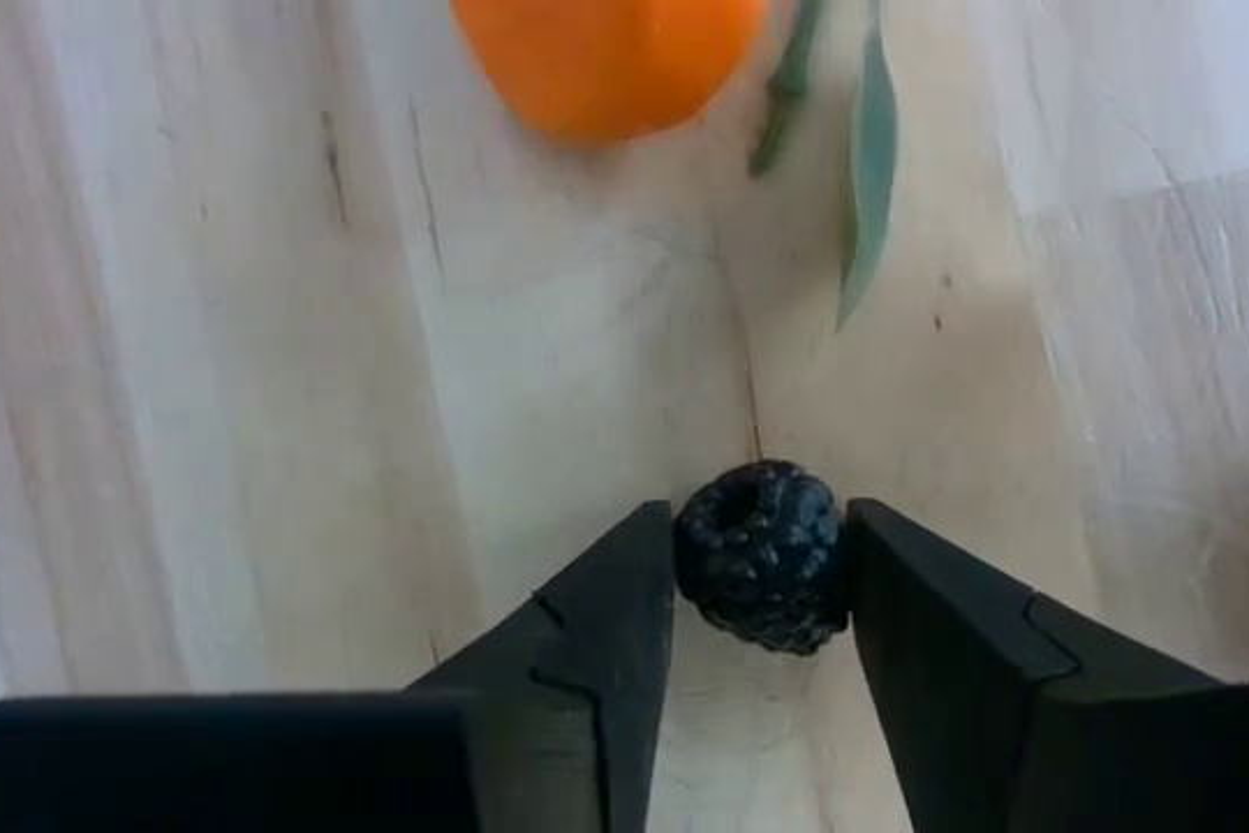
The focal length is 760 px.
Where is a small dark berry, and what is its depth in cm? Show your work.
Pixel: (757, 556)
Edges: (760, 461), (760, 646)
Size in pixels = 646 - 461 = 185 px
Physical size ≈ 2.3 cm
Distance = focal length * physical size / size in pixels = 760 * 2.3 / 185 = 9.4 cm
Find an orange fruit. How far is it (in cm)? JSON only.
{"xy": [604, 56], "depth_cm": 8.1}
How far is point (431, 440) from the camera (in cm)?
11.0
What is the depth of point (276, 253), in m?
0.11
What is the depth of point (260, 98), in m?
0.11
